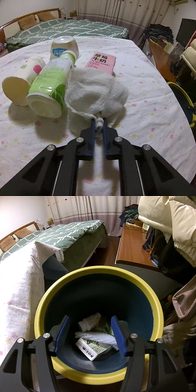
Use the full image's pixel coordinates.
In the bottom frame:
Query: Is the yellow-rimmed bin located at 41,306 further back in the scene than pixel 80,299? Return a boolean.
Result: False
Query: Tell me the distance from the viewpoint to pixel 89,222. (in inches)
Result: Roughly 53.3 in from the viewpoint.
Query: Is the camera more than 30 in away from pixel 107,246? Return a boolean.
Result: True
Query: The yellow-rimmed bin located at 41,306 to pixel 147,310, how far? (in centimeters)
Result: About 21.4 cm apart.
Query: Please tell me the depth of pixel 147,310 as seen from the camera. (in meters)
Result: Somewhere near 0.170 m.
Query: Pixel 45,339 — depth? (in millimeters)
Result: Somewhere near 62 mm.
